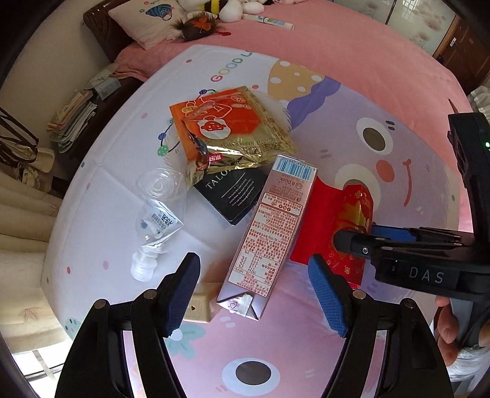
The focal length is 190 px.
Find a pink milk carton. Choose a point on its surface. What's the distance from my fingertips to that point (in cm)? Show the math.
Where the fingertips would meet: at (252, 259), depth ≈ 13.1 cm
Pink milk carton: at (269, 232), depth ≈ 14.5 cm
Ahead = object depth - fingertip depth = 14.5 - 13.1 = 1.4 cm
Right of the fingertips ≈ 1.3 cm
Down from the fingertips ≈ -1.7 cm
Total distance = √(ahead² + right² + down²) = √(1.4² + 1.3² + (-1.7)²) = 2.6 cm
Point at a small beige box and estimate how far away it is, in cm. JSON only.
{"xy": [197, 308], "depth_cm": 12.7}
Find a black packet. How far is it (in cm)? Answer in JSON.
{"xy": [232, 192], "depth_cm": 19.6}
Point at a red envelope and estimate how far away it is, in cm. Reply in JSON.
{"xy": [324, 226], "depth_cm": 18.1}
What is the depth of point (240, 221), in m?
0.201
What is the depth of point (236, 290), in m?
0.137
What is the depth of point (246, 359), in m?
0.166
